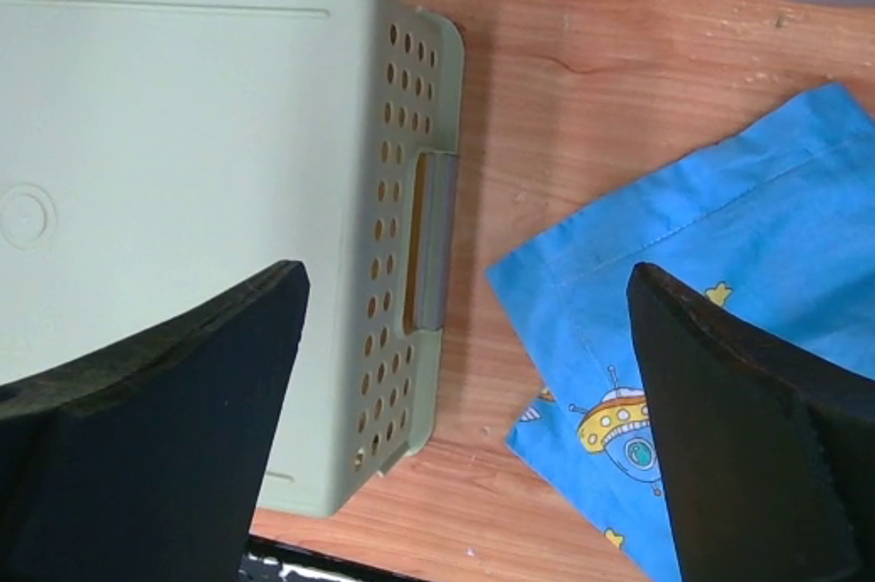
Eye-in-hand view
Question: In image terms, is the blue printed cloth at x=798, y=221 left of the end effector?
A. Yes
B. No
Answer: B.

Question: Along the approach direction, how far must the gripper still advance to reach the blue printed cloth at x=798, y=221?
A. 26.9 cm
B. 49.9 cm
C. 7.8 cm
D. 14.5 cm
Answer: C.

